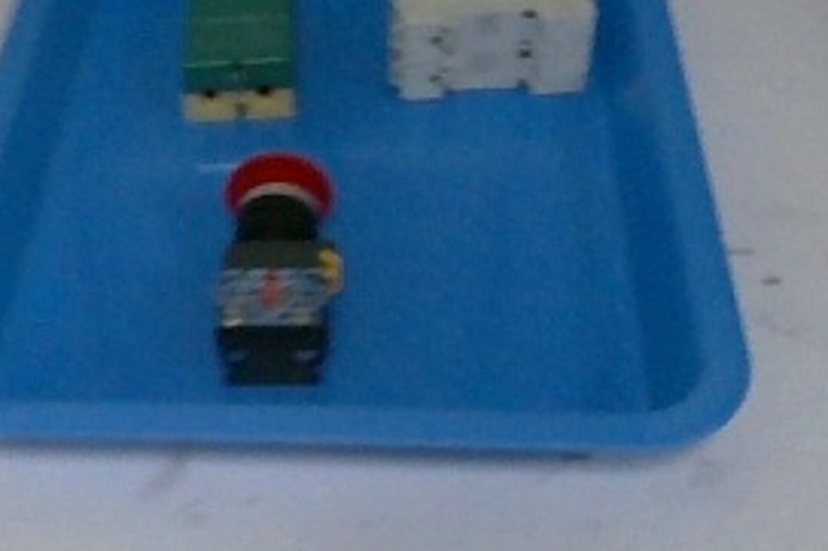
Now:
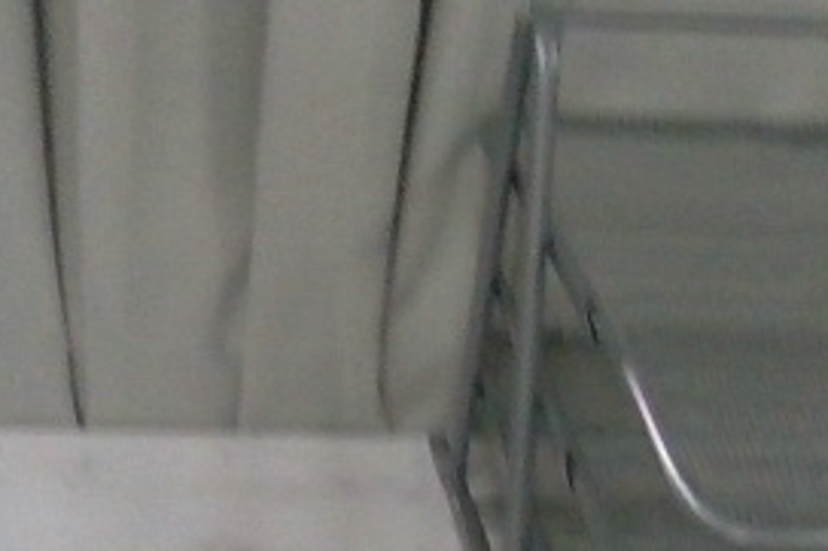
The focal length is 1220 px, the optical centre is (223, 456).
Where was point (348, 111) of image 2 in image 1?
out of view
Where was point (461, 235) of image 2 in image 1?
out of view
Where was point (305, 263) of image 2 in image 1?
out of view
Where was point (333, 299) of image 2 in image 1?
out of view
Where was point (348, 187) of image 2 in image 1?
out of view
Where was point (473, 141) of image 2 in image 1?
out of view
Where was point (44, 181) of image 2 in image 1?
out of view
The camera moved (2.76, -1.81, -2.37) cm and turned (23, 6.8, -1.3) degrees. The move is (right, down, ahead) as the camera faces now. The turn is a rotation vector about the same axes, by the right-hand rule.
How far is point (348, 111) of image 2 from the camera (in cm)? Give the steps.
Match in image 1: out of view, so can't triangulate
Estimated depth ≈ 56.5 cm
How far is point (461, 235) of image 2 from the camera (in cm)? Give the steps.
Match in image 1: out of view, so can't triangulate
Estimated depth ≈ 60.4 cm
